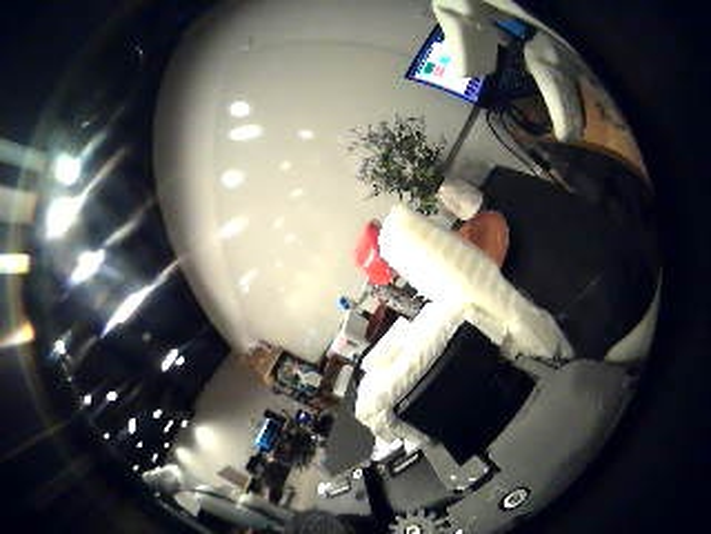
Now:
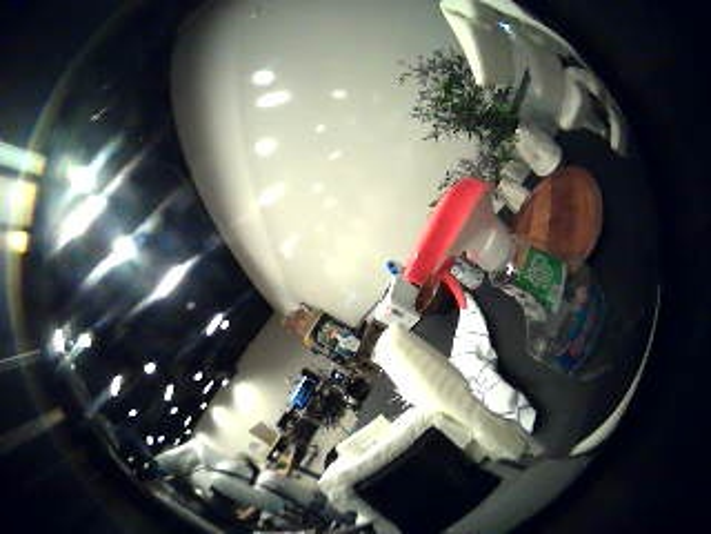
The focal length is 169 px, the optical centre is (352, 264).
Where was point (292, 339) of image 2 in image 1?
[251, 379]
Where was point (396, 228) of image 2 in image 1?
[349, 265]
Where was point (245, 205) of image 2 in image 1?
[207, 237]
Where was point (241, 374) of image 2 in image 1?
[200, 416]
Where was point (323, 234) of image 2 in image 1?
[282, 271]
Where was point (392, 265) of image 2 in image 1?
[344, 301]
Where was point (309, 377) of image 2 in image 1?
[273, 418]
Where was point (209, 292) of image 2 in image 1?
[165, 325]
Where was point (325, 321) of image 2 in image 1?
[285, 359]
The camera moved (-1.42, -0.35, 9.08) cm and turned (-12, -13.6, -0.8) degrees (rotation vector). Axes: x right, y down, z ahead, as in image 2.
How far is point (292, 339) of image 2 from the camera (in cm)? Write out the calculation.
Same point in image 1: (251, 379)
Lens distortion: too large to triangulate
Depth ≈ 540.9 cm
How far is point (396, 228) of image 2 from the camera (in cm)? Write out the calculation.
Same point in image 1: (349, 265)
Lens distortion: small
With the camera's turn undone = (349, 265) rotated by (12, 13.6, 0.8) degrees = (390, 229)
Disparity in x = 390 - 396 = -6 px, too small to triangulate
Depth ≈ 89.4 cm
